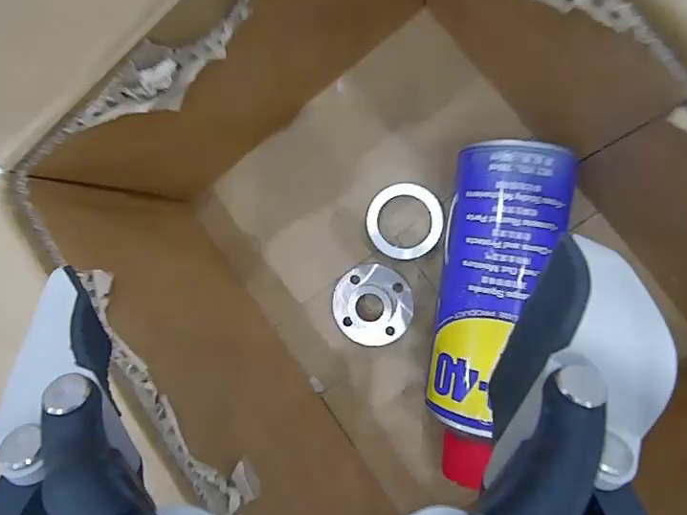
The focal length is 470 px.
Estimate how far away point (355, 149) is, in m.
0.32
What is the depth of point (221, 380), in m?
0.24
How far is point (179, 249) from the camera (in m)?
0.29
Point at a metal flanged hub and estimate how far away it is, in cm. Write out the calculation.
Location: (370, 302)
Edges: (362, 264), (382, 343)
Apparent size = √((382 - 362)² + (343 - 264)²) = 81 px
Real size ≈ 5.4 cm
Depth = focal length · real size / apparent size = 470 · 5.4 / 81 = 31.3 cm
